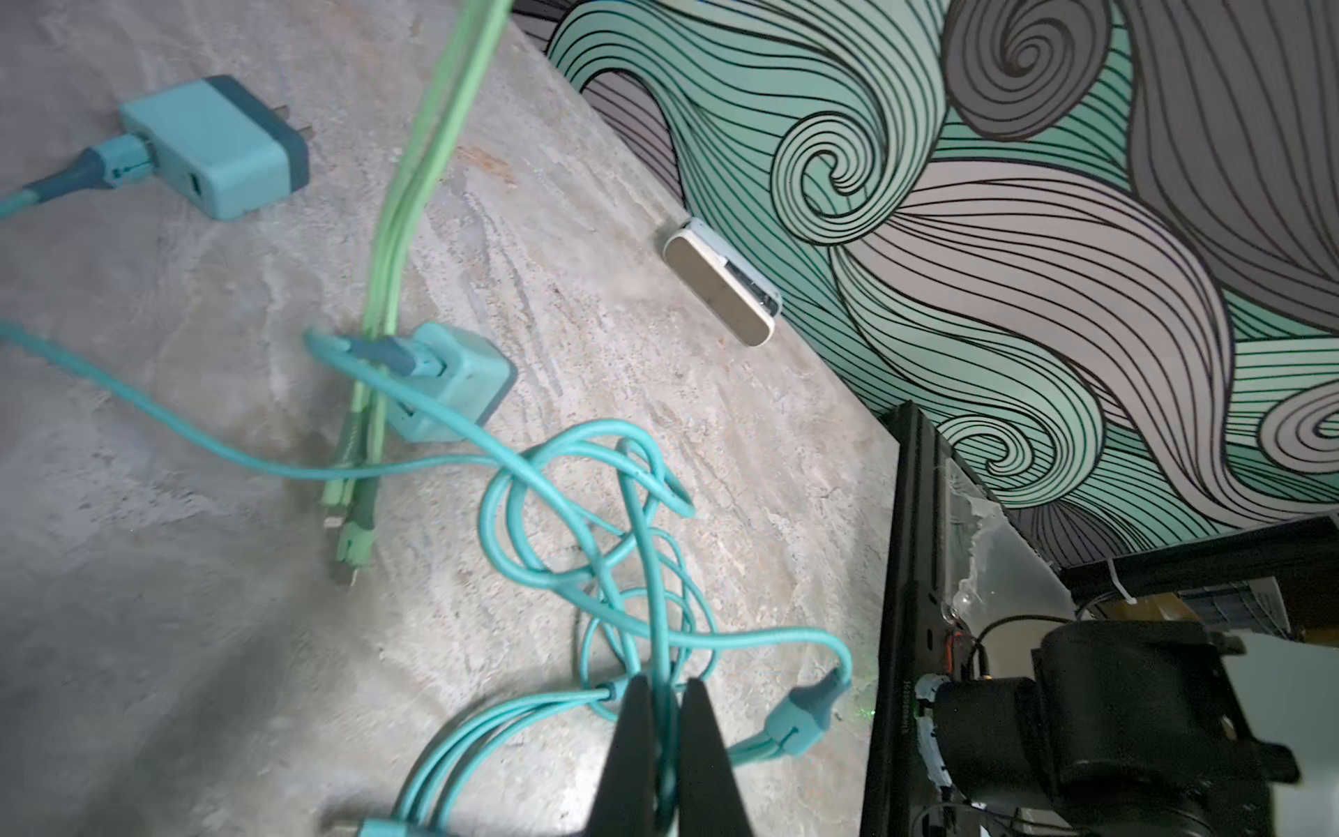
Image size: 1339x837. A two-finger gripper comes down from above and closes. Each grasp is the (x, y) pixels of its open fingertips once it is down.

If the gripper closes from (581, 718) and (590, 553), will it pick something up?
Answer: No

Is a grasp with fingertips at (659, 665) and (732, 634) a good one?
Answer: No

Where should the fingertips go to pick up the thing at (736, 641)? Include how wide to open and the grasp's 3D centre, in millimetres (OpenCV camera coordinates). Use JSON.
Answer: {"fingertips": [[706, 608], [716, 688]], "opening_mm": 28, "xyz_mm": [20, 80, 187]}

